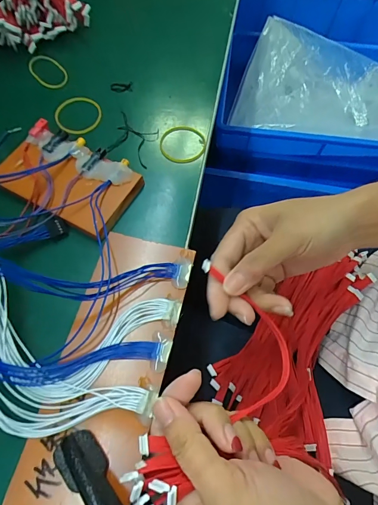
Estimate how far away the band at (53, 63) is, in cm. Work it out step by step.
Endpoints: (32, 57), (62, 87)
Actual size ≈ 4.8 cm
Size in the image = √((62 - 32)² + (87 - 57)²) = 42 px
Focal length ≈ 340 px
Distance from the camera = focal length · actual size / size in the image = 340 · 4.8 / 42 = 38.9 cm
